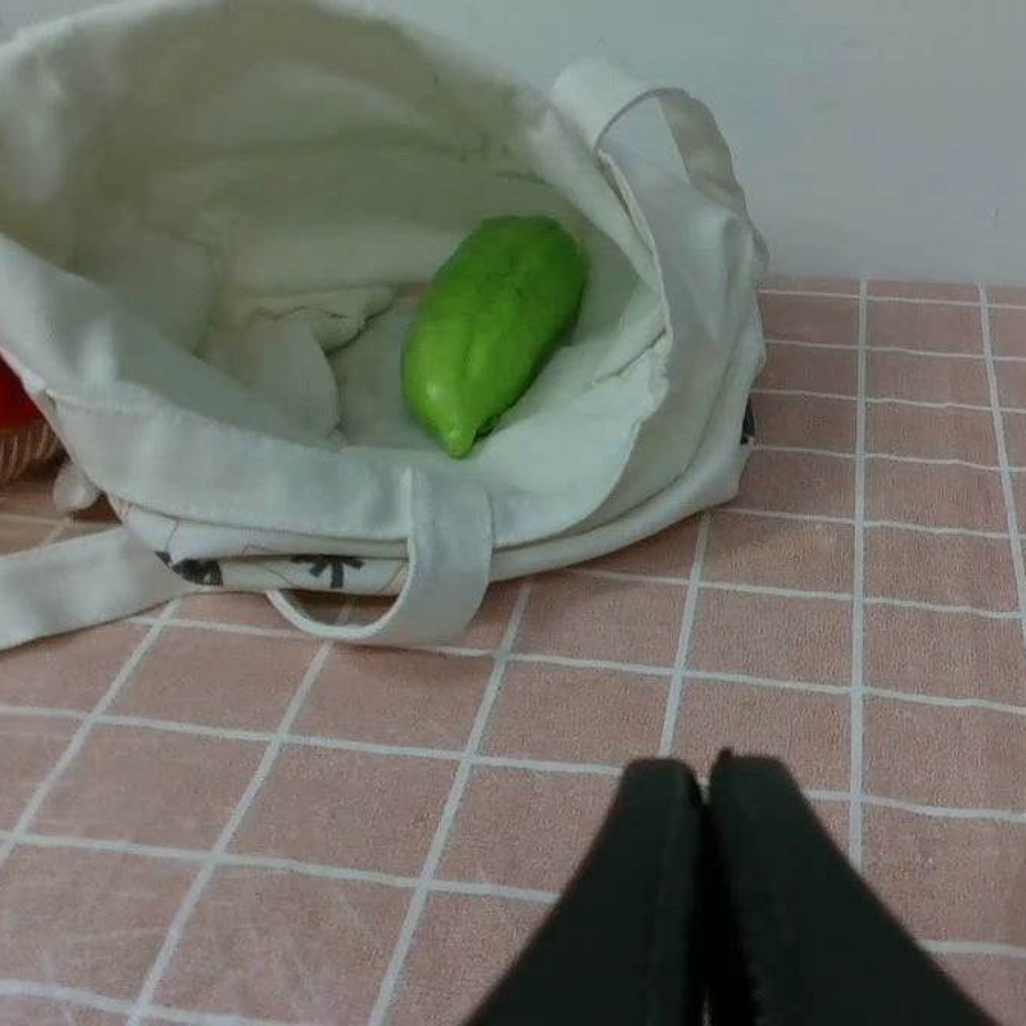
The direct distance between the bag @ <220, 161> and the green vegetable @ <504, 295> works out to 0.09 metres.
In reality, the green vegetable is 0.04 metres wide.
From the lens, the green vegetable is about 0.41 metres away.
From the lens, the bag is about 0.40 metres away.
